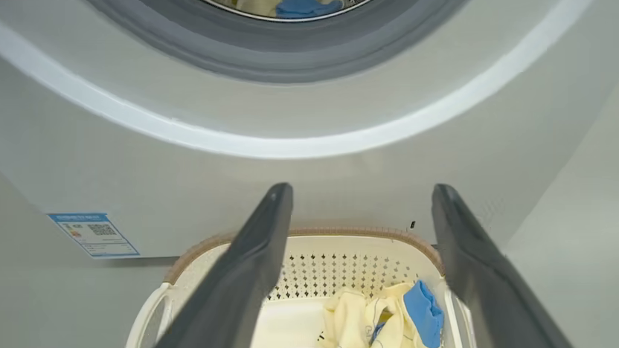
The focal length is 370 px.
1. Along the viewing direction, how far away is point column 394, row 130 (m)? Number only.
0.347
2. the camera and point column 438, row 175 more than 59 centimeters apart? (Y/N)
N
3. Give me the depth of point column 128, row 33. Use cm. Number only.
28.7
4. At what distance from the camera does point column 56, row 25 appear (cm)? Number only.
28.2
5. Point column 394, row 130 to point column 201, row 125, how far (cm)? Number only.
18.4
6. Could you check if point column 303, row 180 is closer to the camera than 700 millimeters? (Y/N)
Y
